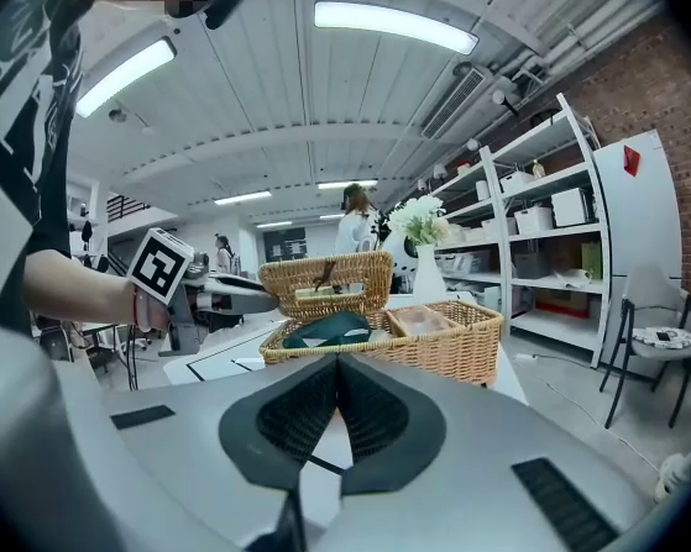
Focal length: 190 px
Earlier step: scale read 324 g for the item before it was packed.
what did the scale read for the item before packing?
The scale read 324 g.
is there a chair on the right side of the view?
Yes, there's a grey chair with dark legs on the right.
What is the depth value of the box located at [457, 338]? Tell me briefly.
Depth: 0.20 meters.
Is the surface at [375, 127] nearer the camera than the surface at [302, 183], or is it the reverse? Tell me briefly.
Closer: the surface at [375, 127]
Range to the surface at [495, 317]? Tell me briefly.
Depth: 0.20 meters.
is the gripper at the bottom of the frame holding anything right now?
No, the black-padded jaws don't appear to be holding anything.
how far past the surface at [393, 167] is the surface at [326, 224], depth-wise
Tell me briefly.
The surface at [326, 224] sits 1.18 meters further back.
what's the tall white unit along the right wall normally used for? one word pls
Storage
